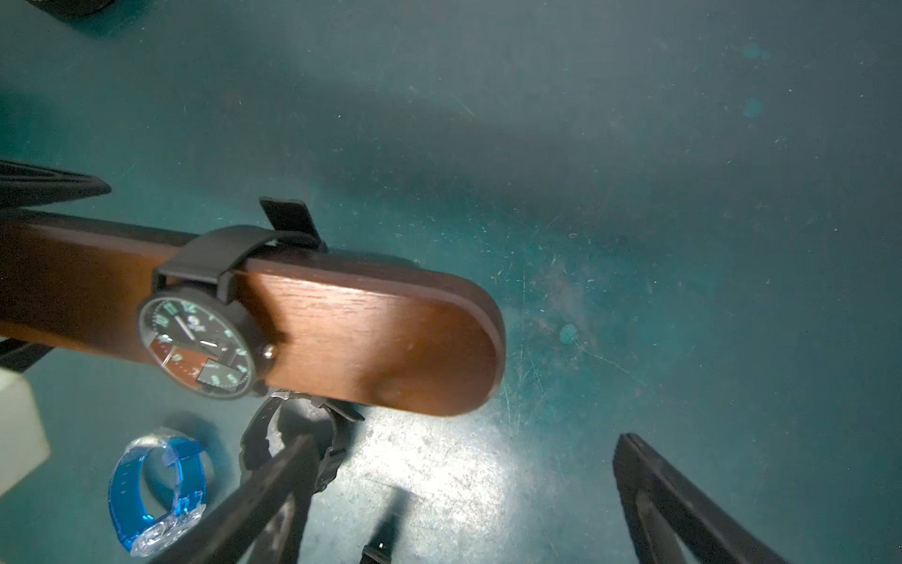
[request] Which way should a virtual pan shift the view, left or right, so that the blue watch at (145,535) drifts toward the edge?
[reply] right
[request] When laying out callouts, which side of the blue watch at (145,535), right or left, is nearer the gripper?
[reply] right
